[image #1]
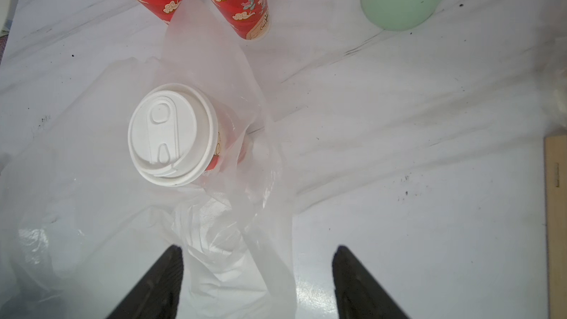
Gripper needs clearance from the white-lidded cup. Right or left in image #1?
right
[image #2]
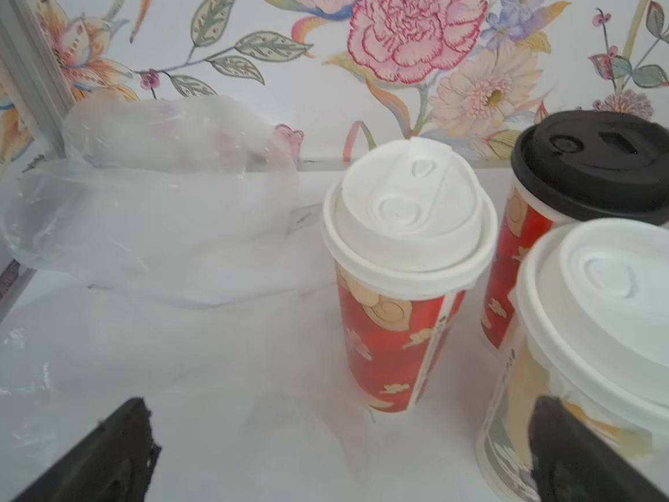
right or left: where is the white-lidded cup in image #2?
right
